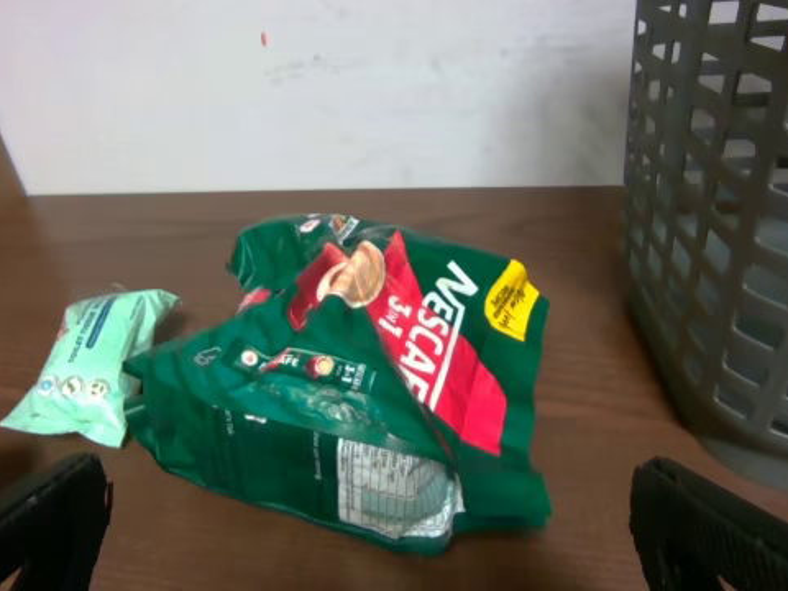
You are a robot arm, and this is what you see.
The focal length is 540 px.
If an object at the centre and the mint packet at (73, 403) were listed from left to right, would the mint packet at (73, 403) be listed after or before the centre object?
before

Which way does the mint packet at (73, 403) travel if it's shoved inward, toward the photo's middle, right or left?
right

